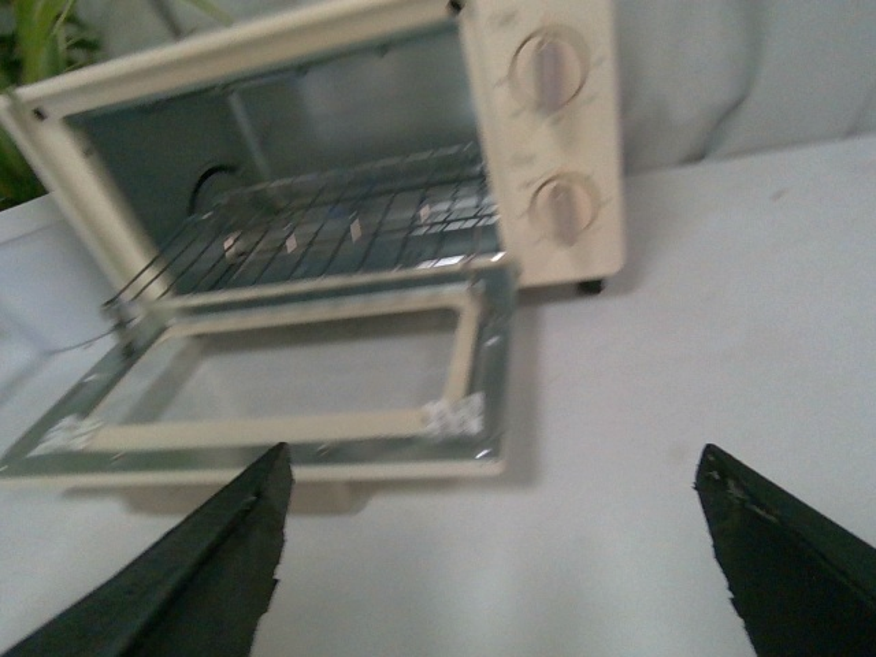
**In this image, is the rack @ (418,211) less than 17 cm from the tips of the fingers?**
no

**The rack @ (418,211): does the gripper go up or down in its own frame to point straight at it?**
down

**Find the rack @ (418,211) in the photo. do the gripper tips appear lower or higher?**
lower

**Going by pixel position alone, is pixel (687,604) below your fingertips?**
yes

